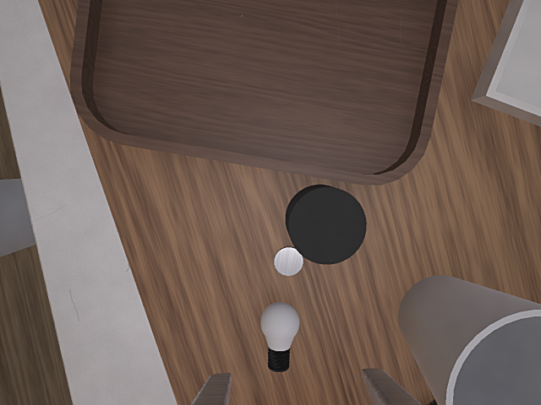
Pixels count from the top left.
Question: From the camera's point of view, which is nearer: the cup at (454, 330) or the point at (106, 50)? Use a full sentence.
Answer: Looking at the cup at (454, 330) and the point at (106, 50), the camera sits closer to the cup at (454, 330).

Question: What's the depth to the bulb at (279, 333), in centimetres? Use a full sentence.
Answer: From the lens, the bulb at (279, 333) is about 22.7 centimetres away.

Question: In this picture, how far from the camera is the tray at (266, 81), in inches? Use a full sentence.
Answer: The tray at (266, 81) has a depth from the camera of 9.2 inches.

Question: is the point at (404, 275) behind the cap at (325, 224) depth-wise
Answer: yes

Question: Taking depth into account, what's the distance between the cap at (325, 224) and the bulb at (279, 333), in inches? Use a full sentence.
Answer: The cap at (325, 224) and the bulb at (279, 333) are 2.8 inches apart.

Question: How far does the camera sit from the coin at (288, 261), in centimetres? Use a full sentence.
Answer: Looking through the camera, the coin at (288, 261) is about 24.5 centimetres away.

